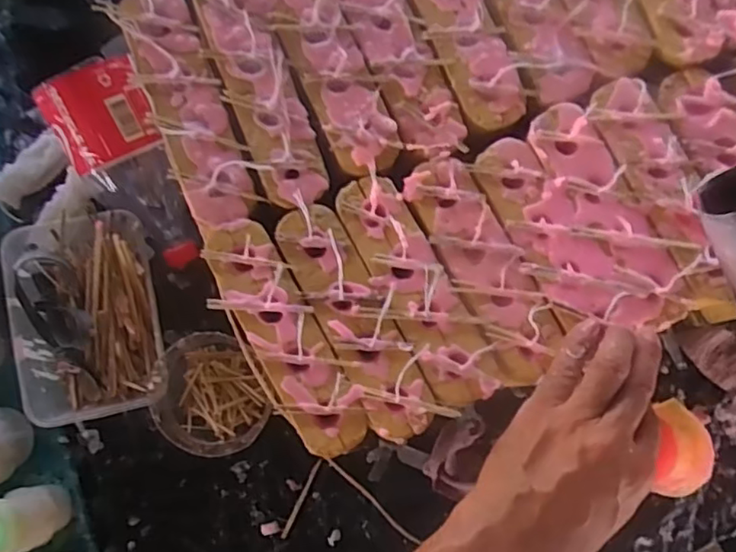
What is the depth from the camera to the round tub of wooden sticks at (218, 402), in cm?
54.9
